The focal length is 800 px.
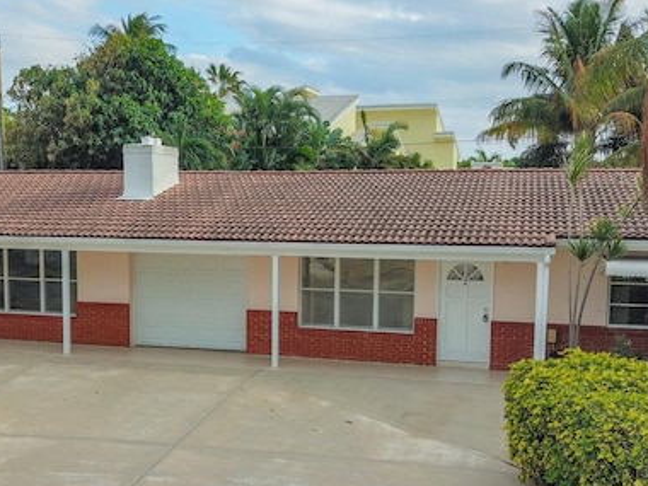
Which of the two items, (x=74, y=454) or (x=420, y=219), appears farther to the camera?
(x=420, y=219)

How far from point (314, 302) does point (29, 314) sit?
19.7ft

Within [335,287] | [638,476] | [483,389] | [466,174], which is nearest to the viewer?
[638,476]

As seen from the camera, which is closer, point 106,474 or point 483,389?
point 106,474

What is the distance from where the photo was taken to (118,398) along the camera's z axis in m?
11.4

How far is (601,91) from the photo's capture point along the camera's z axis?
10.9 m

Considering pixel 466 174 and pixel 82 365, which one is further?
pixel 466 174

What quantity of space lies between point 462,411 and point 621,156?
48.7ft

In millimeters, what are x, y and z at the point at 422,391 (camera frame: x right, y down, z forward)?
(1502, 2278, 12292)

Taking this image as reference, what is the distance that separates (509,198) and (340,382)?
5.20 metres

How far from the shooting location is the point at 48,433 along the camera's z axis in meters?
9.53

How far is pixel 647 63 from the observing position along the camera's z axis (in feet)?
35.1

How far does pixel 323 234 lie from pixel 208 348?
11.8ft

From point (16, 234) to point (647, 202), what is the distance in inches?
424

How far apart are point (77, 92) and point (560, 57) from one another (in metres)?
17.0

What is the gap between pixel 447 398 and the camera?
1190 centimetres

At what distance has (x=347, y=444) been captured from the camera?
9440mm

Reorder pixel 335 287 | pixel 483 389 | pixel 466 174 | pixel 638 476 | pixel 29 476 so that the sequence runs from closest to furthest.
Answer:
pixel 638 476 < pixel 29 476 < pixel 483 389 < pixel 335 287 < pixel 466 174

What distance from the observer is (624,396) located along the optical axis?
711cm

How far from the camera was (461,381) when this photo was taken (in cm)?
1313

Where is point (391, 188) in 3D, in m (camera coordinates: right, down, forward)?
(1.38, -1.12, 16.74)

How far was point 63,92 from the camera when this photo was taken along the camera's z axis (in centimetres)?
2854

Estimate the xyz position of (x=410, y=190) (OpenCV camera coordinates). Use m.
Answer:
(1.75, -1.07, 16.54)
